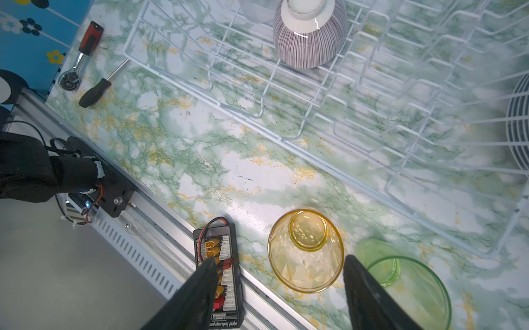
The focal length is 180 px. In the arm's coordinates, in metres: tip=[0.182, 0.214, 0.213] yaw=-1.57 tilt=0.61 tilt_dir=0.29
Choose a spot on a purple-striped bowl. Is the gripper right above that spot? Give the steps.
Purple-striped bowl: pixel (310, 35)
Where the gripper would land: (302, 208)
Error right in the image ≈ 0.018 m
Error up in the image ≈ 0.218 m
Image right, in the arm's axes = (cos(yaw), sin(yaw)) = (cos(-1.57), sin(-1.57)) = (0.001, -1.000)
Image up, in the arm's axes = (-sin(yaw), cos(yaw)) = (1.000, 0.001)
Move = error right * image right + error up * image up = 0.018 * (0.001, -1.000) + 0.218 * (1.000, 0.001) = (0.218, -0.018) m
Goal = tip + move = (0.182, 0.214) + (0.218, -0.018) = (0.400, 0.196) m
Length of the move = sqrt(0.218^2 + (-0.018)^2) = 0.219 m
Lined up (within 0.02 m)? 0.219 >= 0.02, so no
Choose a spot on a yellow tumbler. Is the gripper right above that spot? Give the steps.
Yellow tumbler: pixel (306, 255)
Where the gripper would land: (302, 208)
Error right in the image ≈ 0.005 m
Error up in the image ≈ -0.066 m
Image right, in the arm's axes = (cos(yaw), sin(yaw)) = (cos(-1.57), sin(-1.57)) = (0.001, -1.000)
Image up, in the arm's axes = (-sin(yaw), cos(yaw)) = (1.000, 0.001)
Move = error right * image right + error up * image up = 0.005 * (0.001, -1.000) + (-0.066) * (1.000, 0.001) = (-0.066, -0.005) m
Goal = tip + move = (0.182, 0.214) + (-0.066, -0.005) = (0.116, 0.209) m
Length of the move = sqrt((-0.066)^2 + (-0.005)^2) = 0.066 m
Lined up (within 0.02 m)? 0.066 >= 0.02, so no
